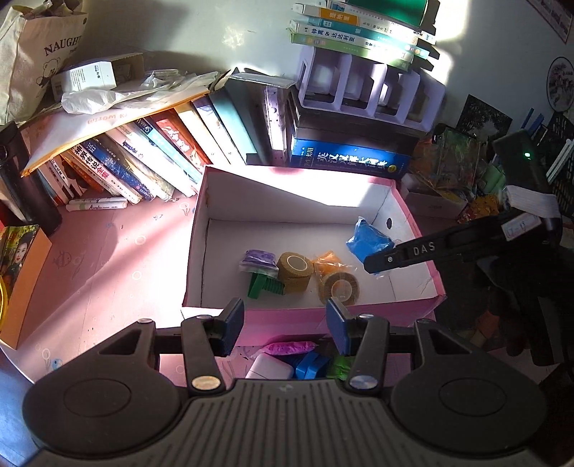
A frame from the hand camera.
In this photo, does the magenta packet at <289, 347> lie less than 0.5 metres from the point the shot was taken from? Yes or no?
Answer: Yes
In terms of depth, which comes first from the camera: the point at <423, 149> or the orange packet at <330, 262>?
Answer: The orange packet at <330, 262> is nearer.
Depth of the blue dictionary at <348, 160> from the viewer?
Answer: Approximately 42.7 centimetres.
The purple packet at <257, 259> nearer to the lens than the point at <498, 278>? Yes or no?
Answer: No
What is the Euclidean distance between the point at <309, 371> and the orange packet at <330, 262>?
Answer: Best guess: 16.5 centimetres.
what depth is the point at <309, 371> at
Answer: The depth is 26.2 centimetres.
